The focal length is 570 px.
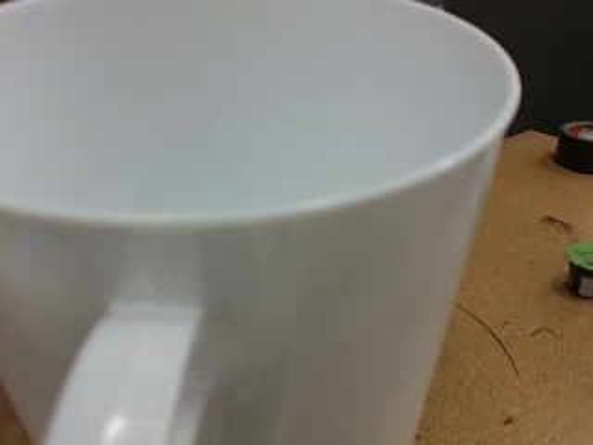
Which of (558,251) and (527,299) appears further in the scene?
(558,251)

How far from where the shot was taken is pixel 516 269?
0.606m

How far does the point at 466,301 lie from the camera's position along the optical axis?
55.8 centimetres

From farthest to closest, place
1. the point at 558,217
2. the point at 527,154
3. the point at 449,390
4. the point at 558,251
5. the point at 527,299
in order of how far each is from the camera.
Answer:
1. the point at 527,154
2. the point at 558,217
3. the point at 558,251
4. the point at 527,299
5. the point at 449,390

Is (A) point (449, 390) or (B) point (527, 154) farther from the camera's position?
(B) point (527, 154)

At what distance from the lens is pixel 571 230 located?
2.223 ft

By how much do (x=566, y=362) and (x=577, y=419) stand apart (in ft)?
0.210

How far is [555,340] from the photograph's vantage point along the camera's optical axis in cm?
50.5

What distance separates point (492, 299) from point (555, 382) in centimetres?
11.5

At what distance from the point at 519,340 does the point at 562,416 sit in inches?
3.45

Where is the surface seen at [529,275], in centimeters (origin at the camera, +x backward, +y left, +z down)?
(-59.6, -23.3, 5.6)

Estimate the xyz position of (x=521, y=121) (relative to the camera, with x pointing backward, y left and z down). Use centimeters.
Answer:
(-97.8, -37.0, -17.2)

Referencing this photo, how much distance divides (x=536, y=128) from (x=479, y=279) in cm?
52.6

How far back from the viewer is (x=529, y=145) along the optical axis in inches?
36.78

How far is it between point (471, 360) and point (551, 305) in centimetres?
12.2

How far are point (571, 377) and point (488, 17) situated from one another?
0.565 metres

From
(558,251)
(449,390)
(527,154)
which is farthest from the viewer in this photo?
(527,154)

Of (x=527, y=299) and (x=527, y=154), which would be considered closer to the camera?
(x=527, y=299)

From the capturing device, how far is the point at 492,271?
0.605 meters

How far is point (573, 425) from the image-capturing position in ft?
1.380

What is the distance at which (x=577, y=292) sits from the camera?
0.560m

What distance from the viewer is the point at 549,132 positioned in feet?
3.387

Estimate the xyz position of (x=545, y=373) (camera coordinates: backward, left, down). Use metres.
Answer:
(-0.469, -0.197, 0.124)
